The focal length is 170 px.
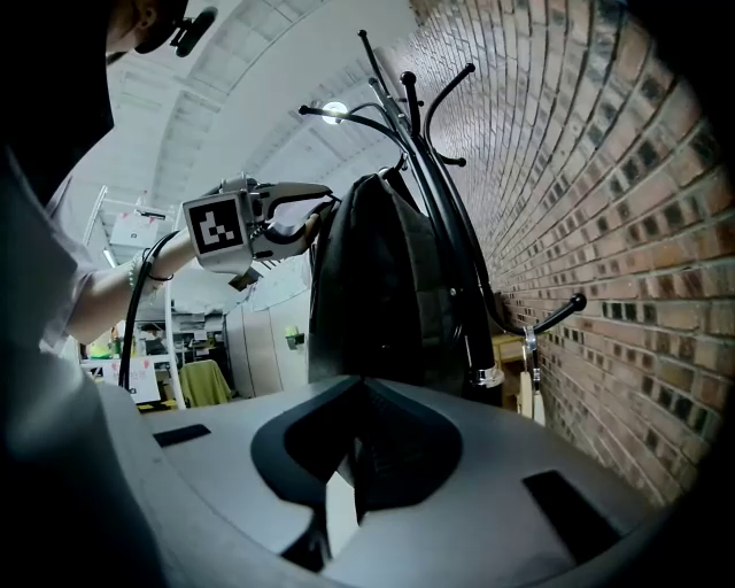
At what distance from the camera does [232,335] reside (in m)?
2.155

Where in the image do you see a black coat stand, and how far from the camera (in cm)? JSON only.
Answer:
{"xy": [471, 311], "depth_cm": 18.8}

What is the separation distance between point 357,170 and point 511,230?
4.293m

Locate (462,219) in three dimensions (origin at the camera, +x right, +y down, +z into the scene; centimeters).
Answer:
(12.4, -9.1, 20.0)

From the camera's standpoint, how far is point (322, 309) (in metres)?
0.172

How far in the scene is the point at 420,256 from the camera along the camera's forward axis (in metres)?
0.195

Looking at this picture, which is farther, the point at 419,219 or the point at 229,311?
the point at 229,311

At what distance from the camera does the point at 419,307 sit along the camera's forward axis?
0.622 ft

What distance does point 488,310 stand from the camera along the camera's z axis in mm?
185

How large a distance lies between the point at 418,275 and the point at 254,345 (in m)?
2.138

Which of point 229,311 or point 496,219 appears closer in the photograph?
point 496,219

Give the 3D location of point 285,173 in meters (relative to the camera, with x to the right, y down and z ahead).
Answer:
(-1.899, -2.735, 3.425)

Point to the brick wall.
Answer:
(609,254)

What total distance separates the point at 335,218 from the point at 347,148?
178.79 inches

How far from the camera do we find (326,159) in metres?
3.460

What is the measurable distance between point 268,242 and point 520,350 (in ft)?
3.734

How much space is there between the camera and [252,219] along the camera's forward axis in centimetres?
15.1

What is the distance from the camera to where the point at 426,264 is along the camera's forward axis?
19.5 centimetres

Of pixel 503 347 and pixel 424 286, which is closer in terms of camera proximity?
pixel 424 286
